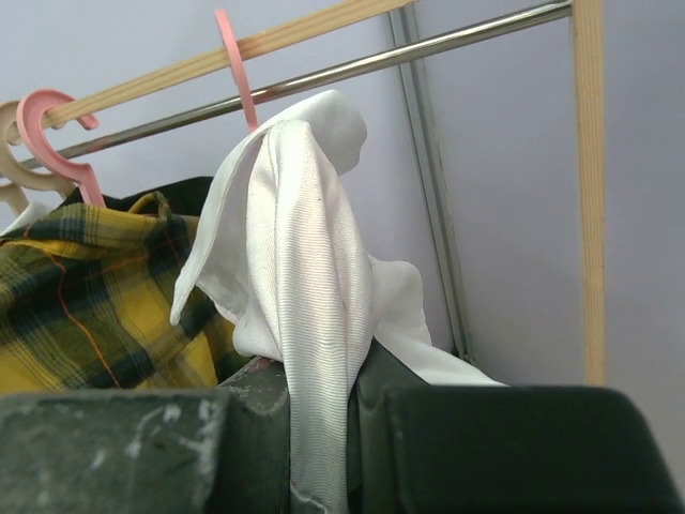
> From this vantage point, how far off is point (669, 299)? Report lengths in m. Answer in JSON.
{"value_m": 0.33}
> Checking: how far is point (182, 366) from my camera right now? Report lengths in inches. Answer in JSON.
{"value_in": 16}
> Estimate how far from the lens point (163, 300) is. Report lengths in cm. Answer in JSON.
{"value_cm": 41}
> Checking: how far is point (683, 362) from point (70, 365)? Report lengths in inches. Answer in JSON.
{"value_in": 19}
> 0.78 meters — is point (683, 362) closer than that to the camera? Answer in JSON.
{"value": true}
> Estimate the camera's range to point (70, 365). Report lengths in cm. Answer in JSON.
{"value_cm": 30}
